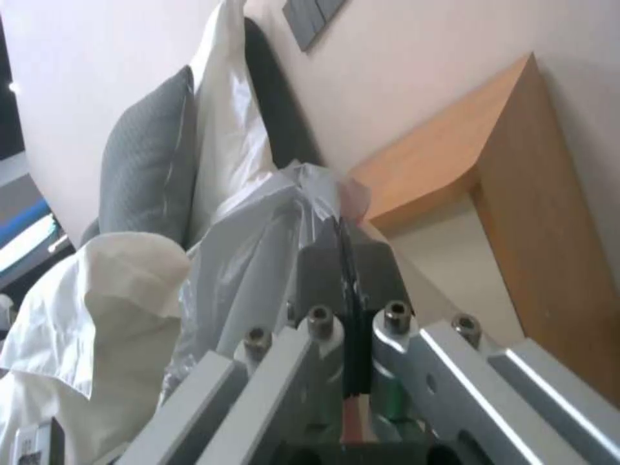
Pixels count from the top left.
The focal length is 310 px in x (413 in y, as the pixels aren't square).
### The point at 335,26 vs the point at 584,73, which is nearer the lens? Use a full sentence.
From the camera's viewpoint, the closer of the point at 335,26 and the point at 584,73 is the point at 584,73.

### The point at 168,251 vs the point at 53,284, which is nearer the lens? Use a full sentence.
From the camera's viewpoint, the closer of the point at 168,251 and the point at 53,284 is the point at 53,284.

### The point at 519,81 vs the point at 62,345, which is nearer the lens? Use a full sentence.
From the camera's viewpoint, the closer of the point at 519,81 and the point at 62,345 is the point at 62,345.

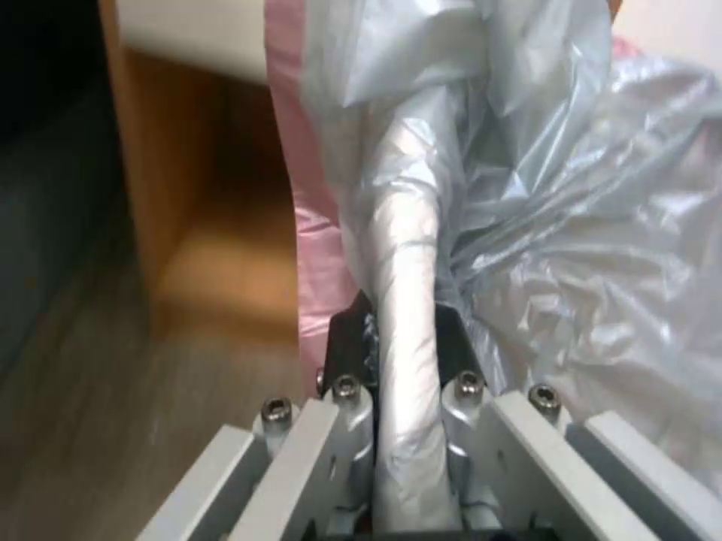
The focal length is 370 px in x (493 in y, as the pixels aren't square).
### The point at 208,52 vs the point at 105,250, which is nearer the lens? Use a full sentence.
From the camera's viewpoint, the closer of the point at 208,52 and the point at 105,250 is the point at 208,52.

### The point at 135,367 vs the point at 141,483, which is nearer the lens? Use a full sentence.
From the camera's viewpoint, the closer of the point at 135,367 and the point at 141,483 is the point at 141,483.

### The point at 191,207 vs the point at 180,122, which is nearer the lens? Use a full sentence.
From the camera's viewpoint, the closer of the point at 191,207 and the point at 180,122 is the point at 180,122.

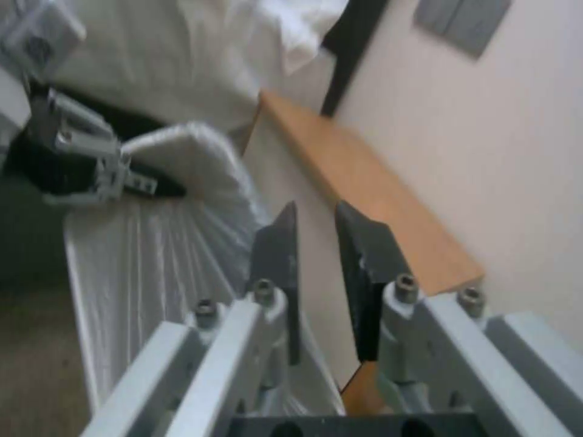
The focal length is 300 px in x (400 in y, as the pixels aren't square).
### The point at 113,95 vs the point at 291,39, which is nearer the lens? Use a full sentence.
From the camera's viewpoint, the closer of the point at 113,95 and the point at 291,39 is the point at 113,95.

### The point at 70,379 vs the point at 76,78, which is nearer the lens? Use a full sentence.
From the camera's viewpoint, the closer of the point at 70,379 and the point at 76,78 is the point at 76,78.

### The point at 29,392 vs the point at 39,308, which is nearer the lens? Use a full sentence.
From the camera's viewpoint, the closer of the point at 29,392 and the point at 39,308 is the point at 29,392.

